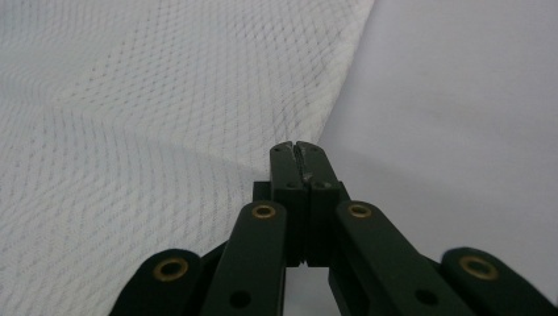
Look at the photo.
- pixel (194, 225) distance from viewpoint: 4.6 inches
- pixel (20, 250) observed depth: 4.8 inches
- camera-to-pixel (432, 183) distance: 4.7 inches
- straight-line distance pixel (36, 129) to pixel (407, 113): 8.3 inches
- point-to-point distance pixel (91, 112)–pixel (20, 250): 3.3 inches
